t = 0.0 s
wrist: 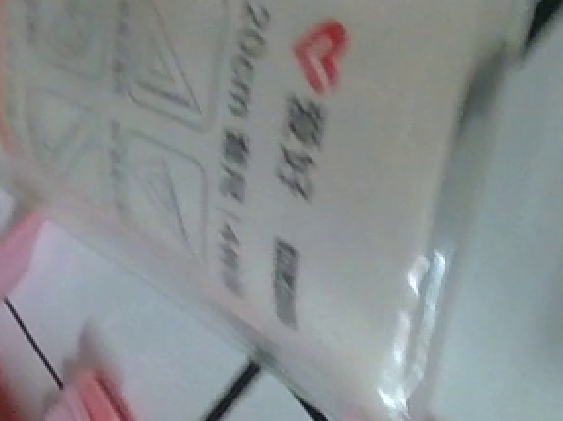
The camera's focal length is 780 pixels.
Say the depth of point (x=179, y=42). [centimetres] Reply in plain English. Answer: As far as I can tell, point (x=179, y=42) is 14.1 centimetres from the camera.
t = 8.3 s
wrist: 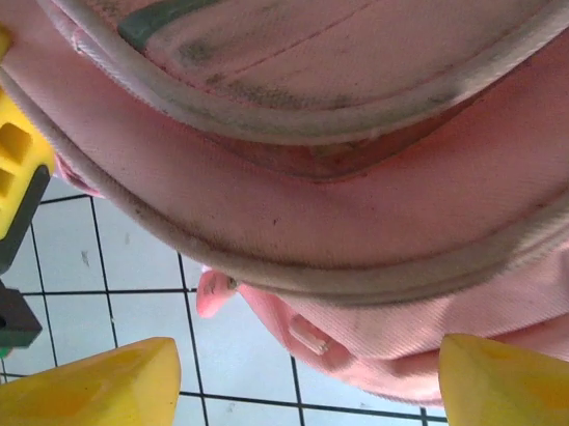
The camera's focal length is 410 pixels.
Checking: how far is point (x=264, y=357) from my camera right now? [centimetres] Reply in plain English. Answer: Point (x=264, y=357) has a depth from the camera of 34.9 centimetres.
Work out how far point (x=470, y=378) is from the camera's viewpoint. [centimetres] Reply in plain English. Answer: Point (x=470, y=378) has a depth from the camera of 7.6 centimetres.
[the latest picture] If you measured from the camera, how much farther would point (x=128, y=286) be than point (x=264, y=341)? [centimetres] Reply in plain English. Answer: The depth offset of point (x=128, y=286) relative to point (x=264, y=341) is 6.0 centimetres.
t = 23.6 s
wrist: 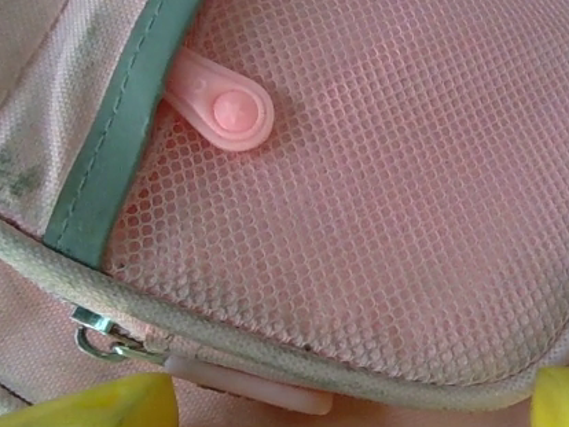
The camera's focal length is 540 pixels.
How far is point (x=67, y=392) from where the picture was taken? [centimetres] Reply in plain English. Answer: The distance between the lens and point (x=67, y=392) is 10.9 centimetres.
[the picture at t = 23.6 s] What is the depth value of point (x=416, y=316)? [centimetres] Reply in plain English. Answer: The distance between the lens and point (x=416, y=316) is 10.0 centimetres.
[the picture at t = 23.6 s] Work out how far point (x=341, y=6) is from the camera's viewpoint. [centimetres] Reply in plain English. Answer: Point (x=341, y=6) has a depth from the camera of 11.4 centimetres.
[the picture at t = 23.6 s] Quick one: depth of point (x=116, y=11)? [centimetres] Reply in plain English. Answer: The depth at point (x=116, y=11) is 10.4 centimetres.
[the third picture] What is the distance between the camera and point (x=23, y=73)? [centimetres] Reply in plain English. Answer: The distance from the camera to point (x=23, y=73) is 10.3 centimetres.
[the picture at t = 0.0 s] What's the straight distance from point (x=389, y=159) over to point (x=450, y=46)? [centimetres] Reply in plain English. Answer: The Euclidean distance from point (x=389, y=159) to point (x=450, y=46) measures 1.9 centimetres.
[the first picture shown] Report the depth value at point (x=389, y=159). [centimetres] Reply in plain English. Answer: The camera sees point (x=389, y=159) at a depth of 11.8 centimetres.
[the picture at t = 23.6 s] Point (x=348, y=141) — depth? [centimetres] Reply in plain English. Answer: Point (x=348, y=141) sits 10.6 centimetres from the camera.
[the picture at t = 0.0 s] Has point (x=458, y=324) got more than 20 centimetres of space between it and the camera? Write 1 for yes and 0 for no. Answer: 0
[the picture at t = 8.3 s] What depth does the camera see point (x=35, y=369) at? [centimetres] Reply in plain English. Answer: The camera's distance to point (x=35, y=369) comes out to 48.8 centimetres.
